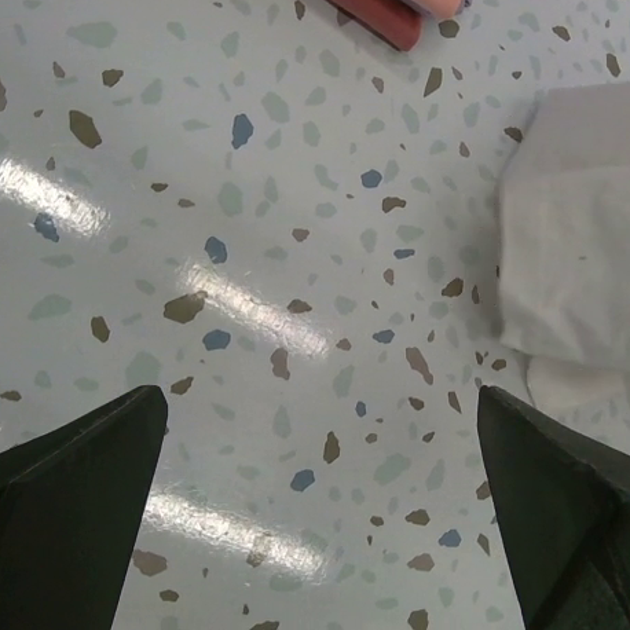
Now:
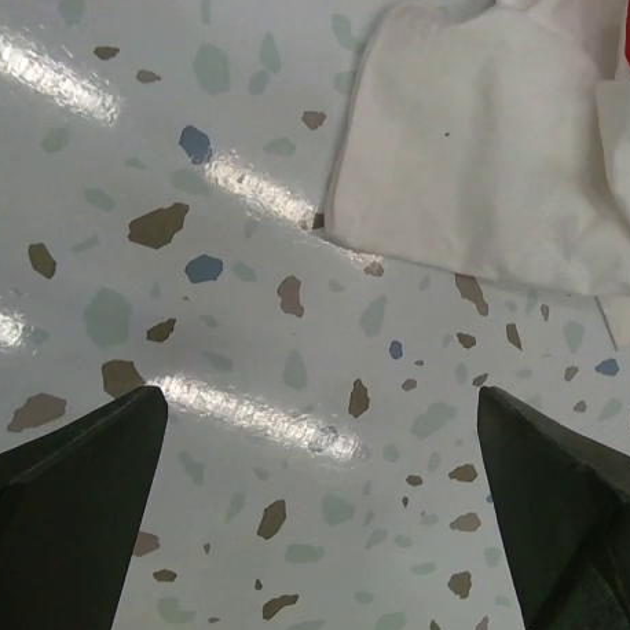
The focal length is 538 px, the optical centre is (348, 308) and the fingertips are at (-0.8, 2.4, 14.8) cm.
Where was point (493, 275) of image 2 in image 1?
[435, 352]
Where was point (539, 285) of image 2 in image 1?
[473, 361]
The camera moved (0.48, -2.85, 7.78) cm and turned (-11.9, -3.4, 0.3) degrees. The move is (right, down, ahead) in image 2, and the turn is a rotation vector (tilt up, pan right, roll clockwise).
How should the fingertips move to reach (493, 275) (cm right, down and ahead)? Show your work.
In image 1: (435, 352)
Lens distortion: small
Without the rotation = (435, 352) rotated by (11.9, 3.4, -0.3) degrees = (469, 239)
Parallax in y = 239 - 275 = -36 px
Pixels from centre = 239 - 308 = -69 px
Depth = (focal length * move down - pixels from centre * move ahead) / parallax = (538 * (-2.85) - (-69) * 7.78) / (-36) = (-1533.3 - (-536.82)) / (-36) = -996.48 / (-36) = 27.7 cm
Right of the camera = (x - centre x) * depth / focal length = (493 - 348) * 27.7 / 538 = 7.5 cm
Down from the camera = (y - centre y) * depth / focal length = (275 - 308) * 27.7 / 538 = -1.7 cm
From the fingertips = (right, down, depth) - fingertips = (7.5, -1.7, 27.7) - (-0.8, 2.4, 14.8) = (8.3, -4.1, 12.9) cm
If I closed now, would that point be between the fingertips? no
